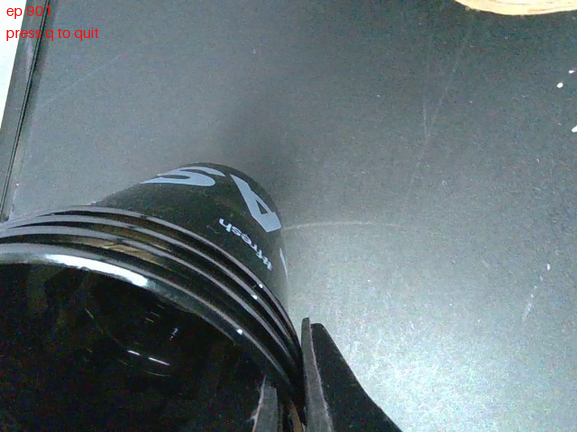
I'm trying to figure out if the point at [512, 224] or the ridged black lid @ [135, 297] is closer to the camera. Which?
ridged black lid @ [135, 297]
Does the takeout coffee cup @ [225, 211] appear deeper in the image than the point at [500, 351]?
no
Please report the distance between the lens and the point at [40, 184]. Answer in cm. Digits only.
23.6
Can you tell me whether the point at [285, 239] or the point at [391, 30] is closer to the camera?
point at [391, 30]
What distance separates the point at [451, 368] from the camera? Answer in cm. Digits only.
19.9
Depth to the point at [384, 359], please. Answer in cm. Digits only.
20.7
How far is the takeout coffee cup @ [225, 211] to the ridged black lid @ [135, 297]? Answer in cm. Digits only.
4.5
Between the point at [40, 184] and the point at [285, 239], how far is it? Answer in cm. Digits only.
17.2
